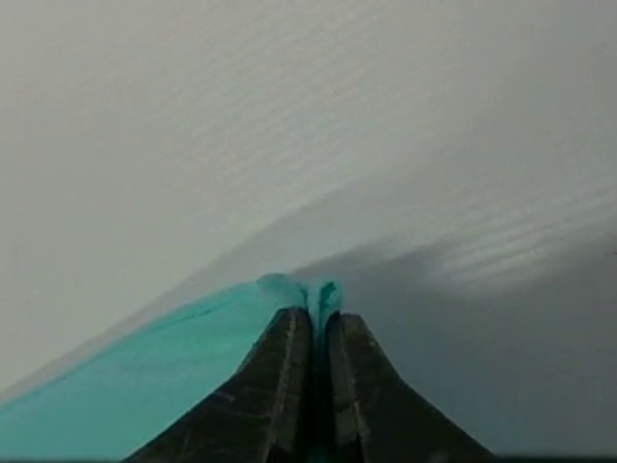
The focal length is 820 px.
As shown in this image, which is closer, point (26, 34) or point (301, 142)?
point (301, 142)

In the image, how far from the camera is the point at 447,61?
0.163m

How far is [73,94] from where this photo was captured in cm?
20.5

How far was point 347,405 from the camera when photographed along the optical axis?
0.097 m

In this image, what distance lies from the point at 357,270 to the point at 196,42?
66 mm

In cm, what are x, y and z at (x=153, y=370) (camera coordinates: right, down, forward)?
(-3.2, 2.9, 17.2)

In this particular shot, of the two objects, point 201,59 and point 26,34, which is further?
point 26,34

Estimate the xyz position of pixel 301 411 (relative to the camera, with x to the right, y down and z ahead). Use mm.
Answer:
(-1, 25, 114)

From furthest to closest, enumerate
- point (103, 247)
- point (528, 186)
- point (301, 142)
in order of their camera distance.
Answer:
point (103, 247)
point (301, 142)
point (528, 186)

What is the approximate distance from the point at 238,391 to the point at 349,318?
39mm

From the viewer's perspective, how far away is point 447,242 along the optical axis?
6.39 inches

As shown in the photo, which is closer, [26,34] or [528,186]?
[528,186]

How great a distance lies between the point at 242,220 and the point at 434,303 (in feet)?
0.155

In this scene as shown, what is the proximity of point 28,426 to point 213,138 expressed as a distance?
0.081 m

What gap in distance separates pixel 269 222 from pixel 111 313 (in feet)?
0.158

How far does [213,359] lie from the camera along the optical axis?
16.8 cm

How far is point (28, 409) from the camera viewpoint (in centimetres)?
19.9

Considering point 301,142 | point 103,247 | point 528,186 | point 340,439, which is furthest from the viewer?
point 103,247

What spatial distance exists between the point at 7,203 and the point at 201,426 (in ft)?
0.470

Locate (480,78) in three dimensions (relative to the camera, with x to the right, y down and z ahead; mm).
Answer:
(34, -30, 160)

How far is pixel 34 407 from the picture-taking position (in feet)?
0.642

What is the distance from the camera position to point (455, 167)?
162 mm

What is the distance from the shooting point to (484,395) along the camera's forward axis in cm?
15.9
